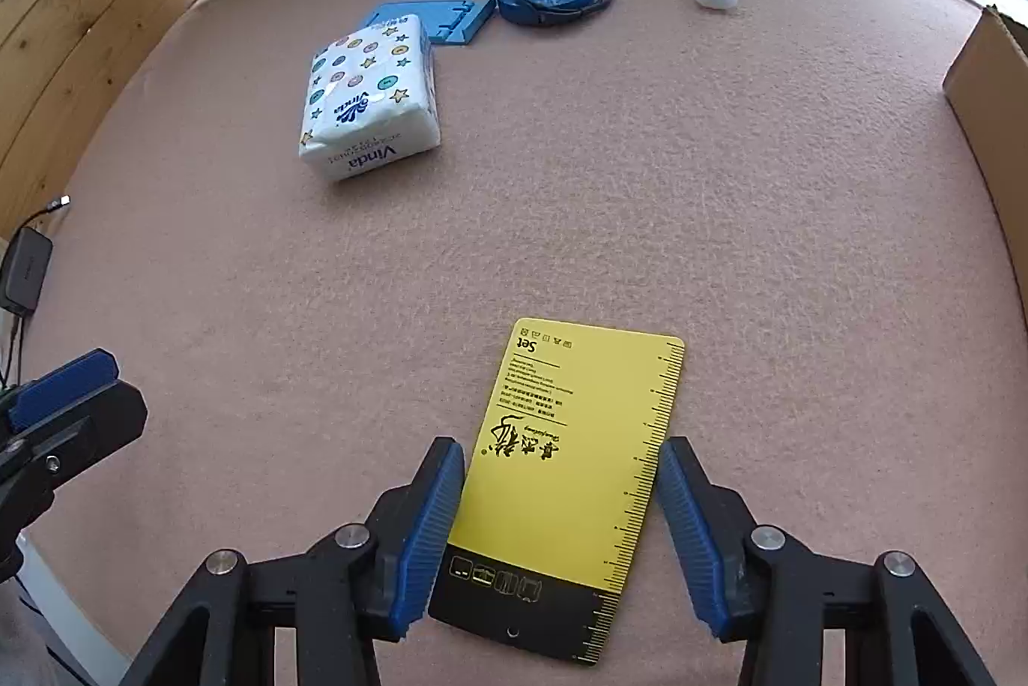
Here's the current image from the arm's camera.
Which side of the patterned tissue pack is the yellow card on in the image, left or right?
=> right
What depth direction, closer to the camera or farther from it, takes the yellow card to the blue phone case located at (444, 22)?
=> farther
If the robot picked up the patterned tissue pack, which way would it have to carry it in the image to reach the yellow card, down or up?
=> down
Is the yellow card less than 6 cm in width?
=> yes
